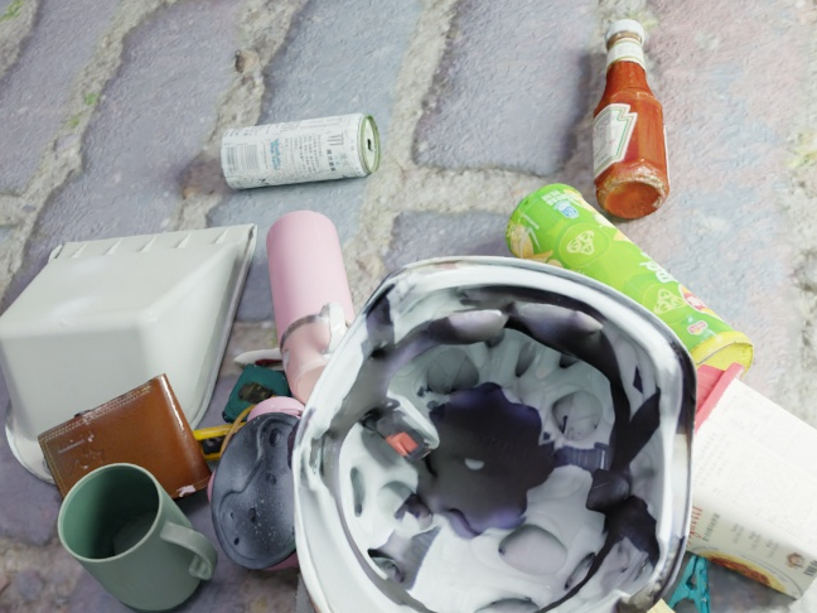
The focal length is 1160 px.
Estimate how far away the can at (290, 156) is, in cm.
110.2
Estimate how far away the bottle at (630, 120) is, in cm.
99.1
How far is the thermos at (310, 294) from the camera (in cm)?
95.3
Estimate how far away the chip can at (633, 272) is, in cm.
88.3
